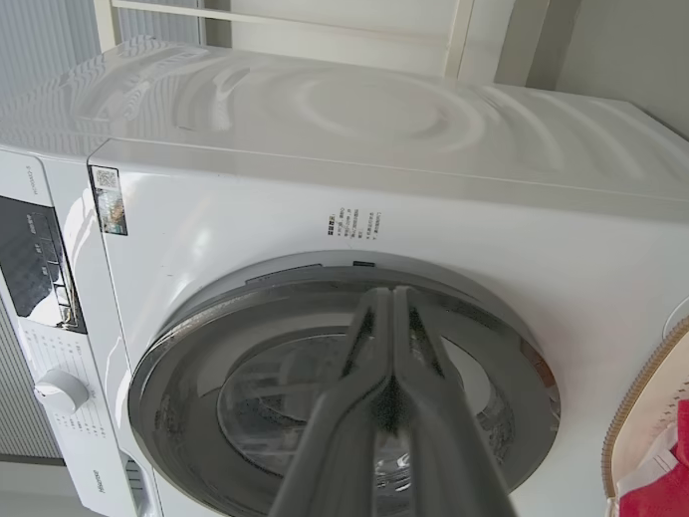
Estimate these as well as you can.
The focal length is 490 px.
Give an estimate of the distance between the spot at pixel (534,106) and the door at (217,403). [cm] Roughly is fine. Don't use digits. fifty-six centimetres
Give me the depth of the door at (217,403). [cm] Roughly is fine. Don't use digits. fifty-six centimetres
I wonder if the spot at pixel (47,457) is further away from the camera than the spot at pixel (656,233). yes
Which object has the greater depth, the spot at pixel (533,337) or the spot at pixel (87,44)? the spot at pixel (87,44)
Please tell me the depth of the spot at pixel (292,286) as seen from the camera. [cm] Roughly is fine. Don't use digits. forty-three centimetres
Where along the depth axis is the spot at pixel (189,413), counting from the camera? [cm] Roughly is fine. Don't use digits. fifty-five centimetres
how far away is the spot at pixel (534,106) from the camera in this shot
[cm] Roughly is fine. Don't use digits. sixty-five centimetres
